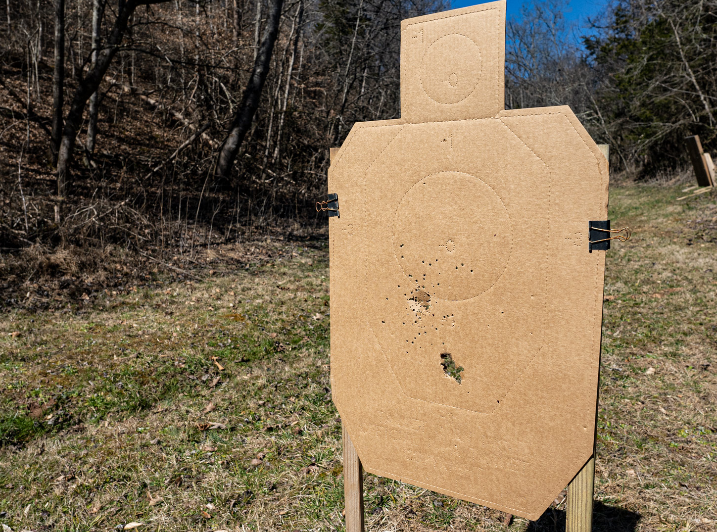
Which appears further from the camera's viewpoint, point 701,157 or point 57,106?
point 701,157

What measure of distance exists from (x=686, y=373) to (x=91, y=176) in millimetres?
8802

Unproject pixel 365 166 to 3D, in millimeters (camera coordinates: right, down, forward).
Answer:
(25, -336, 1703)

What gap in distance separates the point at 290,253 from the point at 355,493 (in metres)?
6.79

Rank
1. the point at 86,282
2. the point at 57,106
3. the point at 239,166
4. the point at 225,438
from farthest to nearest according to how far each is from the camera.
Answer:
1. the point at 239,166
2. the point at 57,106
3. the point at 86,282
4. the point at 225,438

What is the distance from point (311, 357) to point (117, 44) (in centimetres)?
626

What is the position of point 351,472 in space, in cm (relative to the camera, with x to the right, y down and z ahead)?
(-3, 73, 179)

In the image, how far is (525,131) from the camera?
143cm

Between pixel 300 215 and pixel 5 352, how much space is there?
716 cm

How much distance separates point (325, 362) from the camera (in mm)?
4432

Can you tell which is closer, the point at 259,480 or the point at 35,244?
the point at 259,480

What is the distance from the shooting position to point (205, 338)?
4714 millimetres

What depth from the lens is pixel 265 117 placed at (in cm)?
1170

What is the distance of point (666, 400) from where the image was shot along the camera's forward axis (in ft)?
12.1

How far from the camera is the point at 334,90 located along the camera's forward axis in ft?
43.6

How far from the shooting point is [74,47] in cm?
1452

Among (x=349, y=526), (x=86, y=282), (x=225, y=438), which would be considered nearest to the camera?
(x=349, y=526)

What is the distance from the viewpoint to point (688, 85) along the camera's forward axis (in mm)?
15654

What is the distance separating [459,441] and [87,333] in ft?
13.9

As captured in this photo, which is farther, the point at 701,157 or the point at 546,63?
the point at 546,63

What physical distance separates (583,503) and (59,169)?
8.32 meters

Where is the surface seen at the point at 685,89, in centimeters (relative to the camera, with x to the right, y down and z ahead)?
(1017, -549, 1572)

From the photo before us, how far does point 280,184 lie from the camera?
37.7ft
